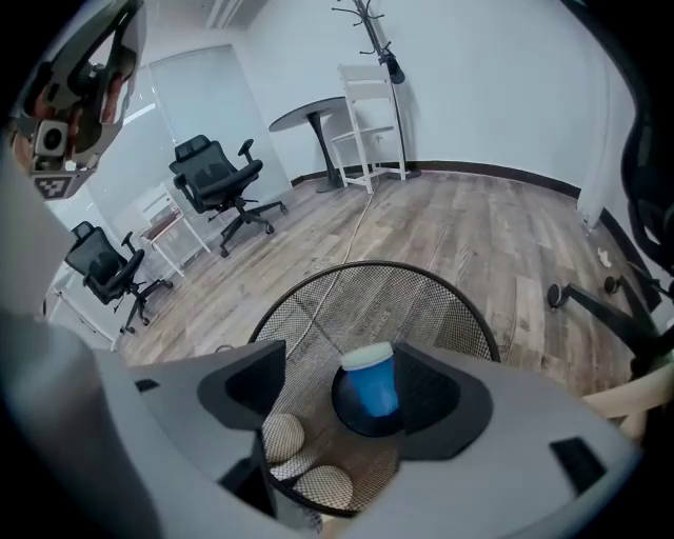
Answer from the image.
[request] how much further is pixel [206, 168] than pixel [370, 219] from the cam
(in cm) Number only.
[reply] 23.0
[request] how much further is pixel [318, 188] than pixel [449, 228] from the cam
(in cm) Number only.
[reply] 91.9
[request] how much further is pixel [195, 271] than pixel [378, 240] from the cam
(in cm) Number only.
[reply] 42.9
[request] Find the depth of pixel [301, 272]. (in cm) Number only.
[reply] 63.9
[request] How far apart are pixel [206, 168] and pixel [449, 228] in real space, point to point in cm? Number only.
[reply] 179.3
